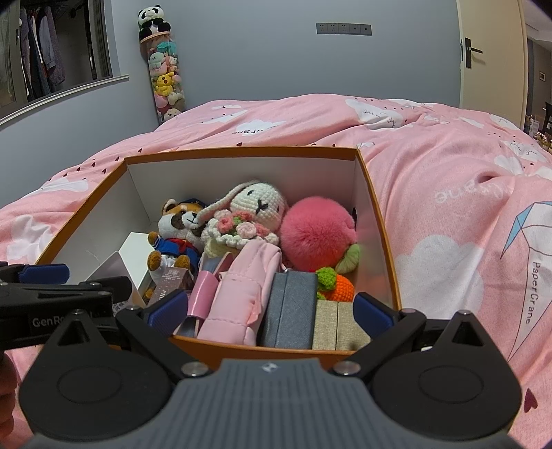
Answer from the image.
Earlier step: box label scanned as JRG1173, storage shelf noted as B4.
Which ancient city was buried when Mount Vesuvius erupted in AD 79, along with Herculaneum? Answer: Pompeii was buried in that eruption.
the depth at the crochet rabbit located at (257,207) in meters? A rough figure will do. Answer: 0.27 m
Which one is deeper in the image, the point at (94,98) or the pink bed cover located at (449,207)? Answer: the point at (94,98)
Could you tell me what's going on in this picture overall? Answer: A black gripper is in front of an open box filled with soft toys and pouches, which sits on a bed. Behind it are a plain wall, a door on the right and a tall column of plush toys in the corner.
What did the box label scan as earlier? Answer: JRG1173
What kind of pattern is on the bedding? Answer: White clouds on pink
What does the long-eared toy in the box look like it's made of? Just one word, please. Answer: Yarn
